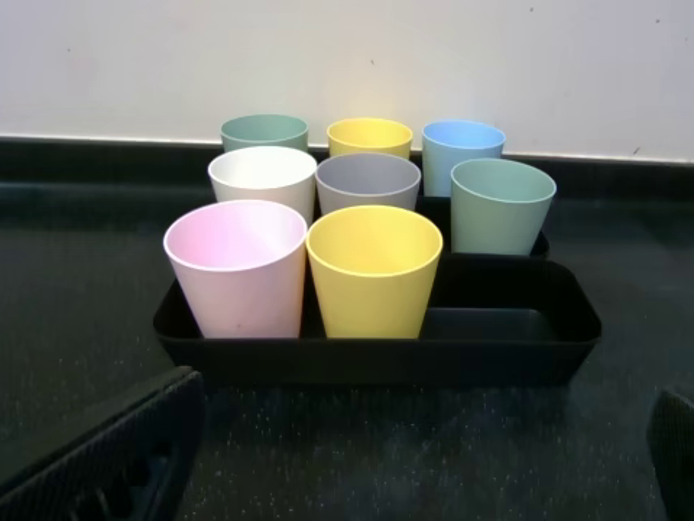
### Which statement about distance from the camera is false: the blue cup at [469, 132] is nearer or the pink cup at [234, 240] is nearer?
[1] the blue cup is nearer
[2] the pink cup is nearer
[1]

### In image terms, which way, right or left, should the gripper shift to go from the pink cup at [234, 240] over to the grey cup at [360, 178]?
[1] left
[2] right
[2]

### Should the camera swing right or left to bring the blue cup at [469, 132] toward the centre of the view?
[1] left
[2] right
[2]

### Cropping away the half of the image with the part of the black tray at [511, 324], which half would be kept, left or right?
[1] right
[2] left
[2]

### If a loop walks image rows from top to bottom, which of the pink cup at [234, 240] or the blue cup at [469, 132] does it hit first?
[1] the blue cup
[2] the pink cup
[1]

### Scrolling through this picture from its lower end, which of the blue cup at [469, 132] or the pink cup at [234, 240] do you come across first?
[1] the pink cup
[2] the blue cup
[1]

